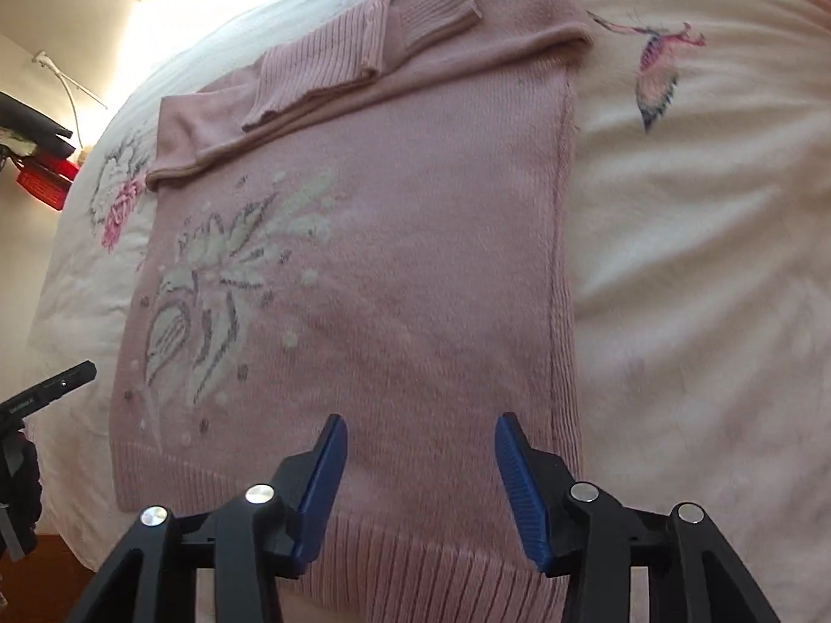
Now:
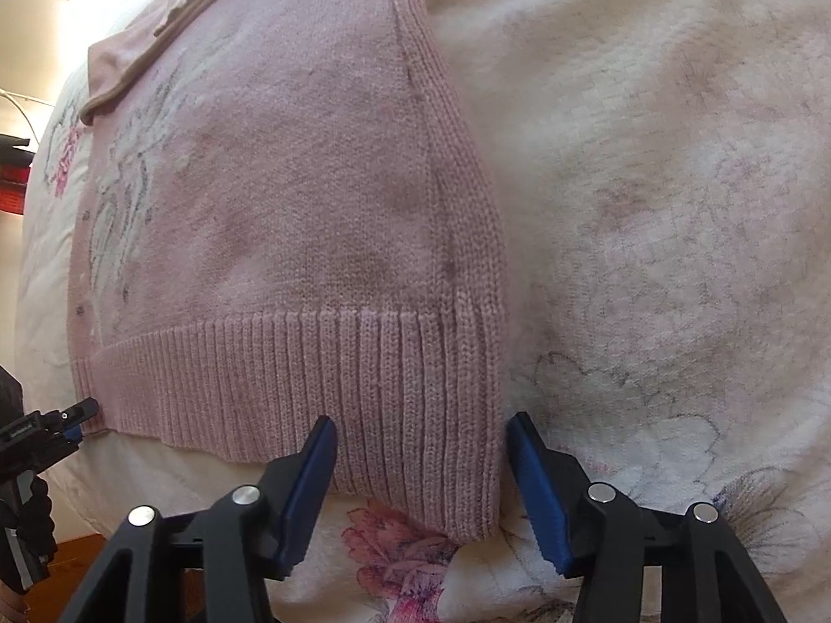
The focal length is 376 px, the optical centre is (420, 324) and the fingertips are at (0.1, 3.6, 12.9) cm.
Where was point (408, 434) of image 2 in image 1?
out of view
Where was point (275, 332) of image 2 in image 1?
[398, 547]
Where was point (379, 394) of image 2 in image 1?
[476, 603]
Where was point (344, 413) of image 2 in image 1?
[446, 608]
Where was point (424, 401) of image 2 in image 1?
[505, 612]
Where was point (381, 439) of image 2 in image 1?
out of view
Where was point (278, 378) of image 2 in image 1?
[393, 575]
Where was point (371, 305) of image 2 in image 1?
[483, 553]
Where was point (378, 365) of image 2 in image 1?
[480, 588]
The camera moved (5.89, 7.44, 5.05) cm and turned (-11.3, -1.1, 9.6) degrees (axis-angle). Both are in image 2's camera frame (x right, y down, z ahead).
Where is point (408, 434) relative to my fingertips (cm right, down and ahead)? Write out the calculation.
Match in image 1: out of view, so can't triangulate
Estimated depth ≈ 11.3 cm
Right of the camera = (x − centre x) × depth ÷ focal length = (408 − 420) × 11.3 ÷ 376 = -0.4 cm
Down from the camera = (y − centre y) × depth ÷ focal length = (434 − 324) × 11.3 ÷ 376 = 3.3 cm
Offset = (right, down, depth) − fingertips = (-0.4, 3.3, 11.3) − (0.1, 3.6, 12.9) = (-0.5, -0.3, -1.6) cm
Between the fingers? yes
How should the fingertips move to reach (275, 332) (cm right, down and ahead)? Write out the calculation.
Match in image 1: (398, 547)
Lens distortion: large, but it mostly cancels out here
With the camera's turn undone = (398, 547) rotated by (11.3, 1.1, -9.6) degrees = (435, 456)
Parallax in x = 435 − 275 = 160 px
Pixels from centre = 435 − 420 = 15 px
Depth = (focal length × move right − pixels from centre × move ahead) ÷ parallax = (376 × 5.89 − 15 × 5.05) ÷ 160 = (2214.64 − 75.75) ÷ 160 = 2138.89 ÷ 160 = 13.4 cm
Right of the camera ≈ -5.4 cm
Down from the camera ≈ 0.3 cm
Offset = (right, down, depth) − fingertips = (-5.4, 0.3, 13.4) − (0.1, 3.6, 12.9) = (-5.5, -3.3, 0.5) cm
Between the fingers? no
